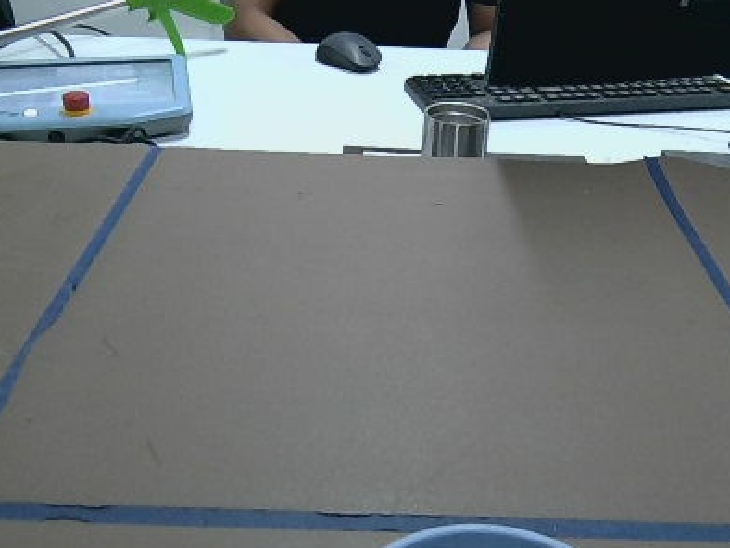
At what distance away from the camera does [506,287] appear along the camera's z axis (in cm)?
52.6

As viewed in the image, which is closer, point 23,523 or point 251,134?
point 23,523

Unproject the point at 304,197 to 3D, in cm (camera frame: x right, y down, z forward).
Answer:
(-4.4, -5.6, 63.0)

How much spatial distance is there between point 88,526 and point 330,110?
0.803 m

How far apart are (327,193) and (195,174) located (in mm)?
104

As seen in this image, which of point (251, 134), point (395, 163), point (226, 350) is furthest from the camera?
point (251, 134)

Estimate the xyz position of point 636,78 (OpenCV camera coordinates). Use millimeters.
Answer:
(249, -179, 790)

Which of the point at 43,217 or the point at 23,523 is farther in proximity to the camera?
the point at 43,217

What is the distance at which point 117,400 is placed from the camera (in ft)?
1.377

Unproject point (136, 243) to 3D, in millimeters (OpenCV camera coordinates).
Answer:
(-149, -20, 560)

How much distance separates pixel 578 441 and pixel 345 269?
19.6 centimetres

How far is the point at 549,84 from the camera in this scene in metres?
0.763

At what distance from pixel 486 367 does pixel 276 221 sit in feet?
0.679

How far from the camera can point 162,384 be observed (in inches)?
17.04

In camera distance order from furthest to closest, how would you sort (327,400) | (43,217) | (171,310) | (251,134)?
(251,134)
(43,217)
(171,310)
(327,400)

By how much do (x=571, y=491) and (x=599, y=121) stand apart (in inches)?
31.60

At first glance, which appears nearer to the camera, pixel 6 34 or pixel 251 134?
pixel 251 134

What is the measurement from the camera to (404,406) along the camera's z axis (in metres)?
0.422

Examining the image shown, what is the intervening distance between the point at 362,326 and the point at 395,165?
0.230m

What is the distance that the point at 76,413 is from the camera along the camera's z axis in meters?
0.410

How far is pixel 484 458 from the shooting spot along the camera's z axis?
39.1cm

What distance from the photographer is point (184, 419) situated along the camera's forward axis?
409 mm

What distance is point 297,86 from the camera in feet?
3.826
